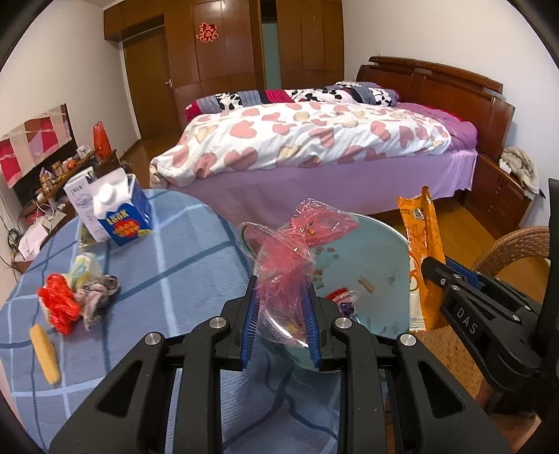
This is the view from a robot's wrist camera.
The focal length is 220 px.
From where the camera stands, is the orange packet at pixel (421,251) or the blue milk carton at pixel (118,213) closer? the orange packet
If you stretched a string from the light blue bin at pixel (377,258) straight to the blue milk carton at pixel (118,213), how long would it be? approx. 16.3 inches
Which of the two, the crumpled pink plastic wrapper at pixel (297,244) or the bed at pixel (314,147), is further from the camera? the bed
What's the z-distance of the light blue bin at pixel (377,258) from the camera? approx. 12.9 inches
